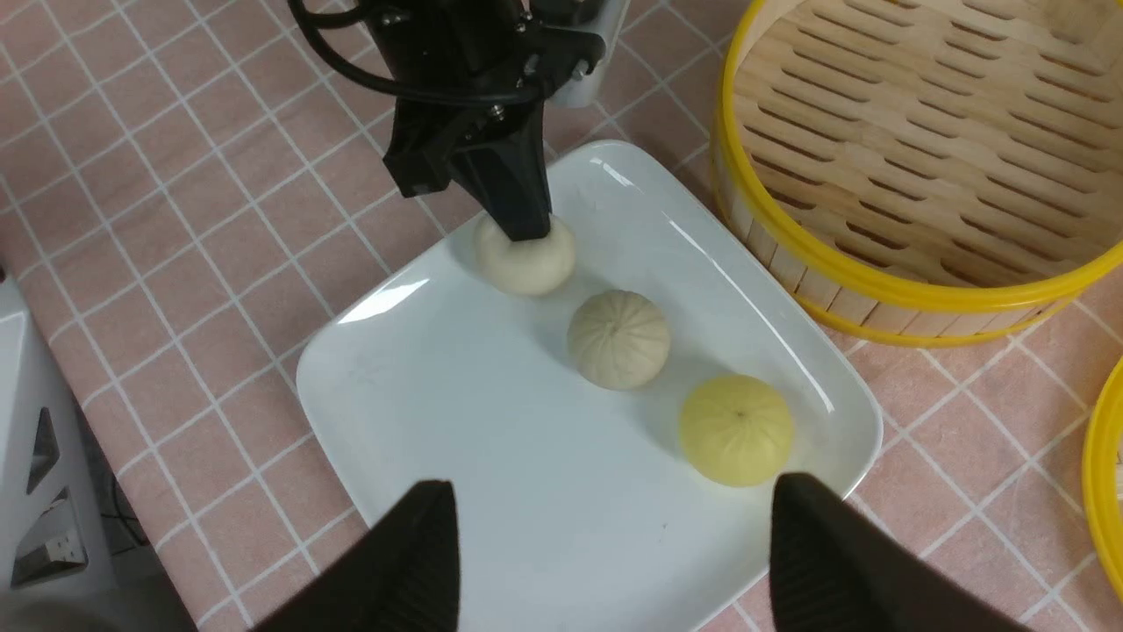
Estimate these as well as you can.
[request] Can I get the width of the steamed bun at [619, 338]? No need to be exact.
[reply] 2in.
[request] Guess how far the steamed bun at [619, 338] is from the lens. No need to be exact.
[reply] 16in.
